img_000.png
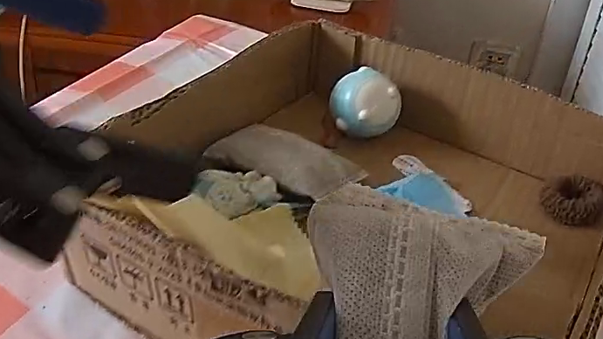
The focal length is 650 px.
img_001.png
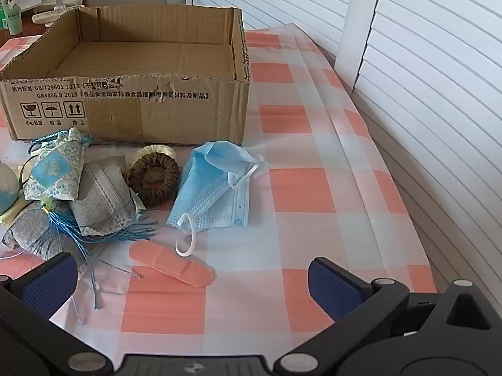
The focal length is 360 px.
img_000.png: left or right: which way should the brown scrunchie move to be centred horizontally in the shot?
left
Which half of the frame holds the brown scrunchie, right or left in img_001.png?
left
